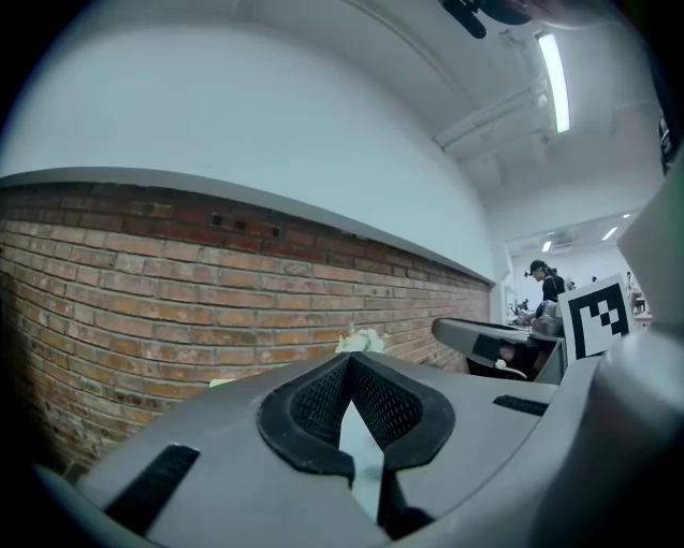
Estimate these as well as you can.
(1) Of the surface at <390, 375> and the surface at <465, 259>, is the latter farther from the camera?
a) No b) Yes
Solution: b
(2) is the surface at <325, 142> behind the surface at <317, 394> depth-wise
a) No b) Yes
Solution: b
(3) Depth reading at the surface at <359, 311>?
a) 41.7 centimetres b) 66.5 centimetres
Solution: b
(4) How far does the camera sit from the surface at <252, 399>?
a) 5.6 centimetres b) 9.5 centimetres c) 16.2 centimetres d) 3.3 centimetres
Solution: a
